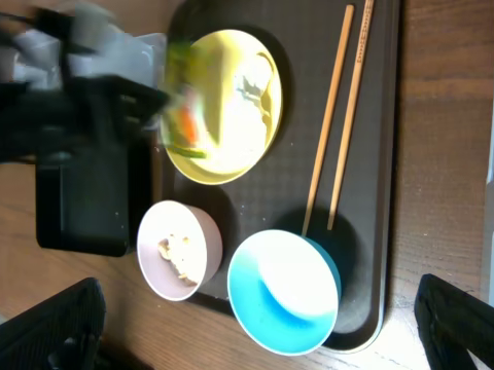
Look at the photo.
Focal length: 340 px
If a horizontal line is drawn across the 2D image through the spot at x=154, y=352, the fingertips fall above it.
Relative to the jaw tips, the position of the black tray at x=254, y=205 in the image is higher.
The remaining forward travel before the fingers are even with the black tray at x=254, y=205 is 27.1 centimetres.
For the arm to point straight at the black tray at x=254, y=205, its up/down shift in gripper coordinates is 11.3 centimetres down.
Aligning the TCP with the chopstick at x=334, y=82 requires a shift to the right.
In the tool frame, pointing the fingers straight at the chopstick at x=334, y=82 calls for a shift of 8.0 centimetres right and 2.4 centimetres up.
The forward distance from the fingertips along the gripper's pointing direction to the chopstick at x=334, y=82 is 27.5 centimetres.
